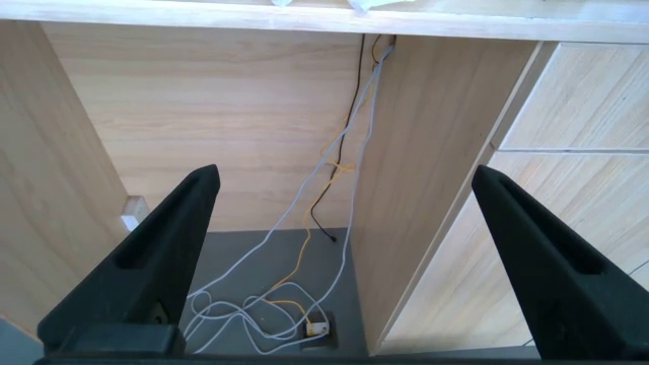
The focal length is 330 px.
Looking through the camera, point 569,51 is about 11.8 inches away.
A straight line from point 569,51 to point 488,32 would be 3.4 inches long.
Looking at point 220,233 and point 265,146, what sits nearer the lens is point 265,146.
Along the camera's viewing axis, point 220,218 is 45.5 inches out.
The additional distance from the camera to point 69,234, beyond point 570,186, is 13.1 inches.
The camera is separated from point 488,32 by 11.0 inches.
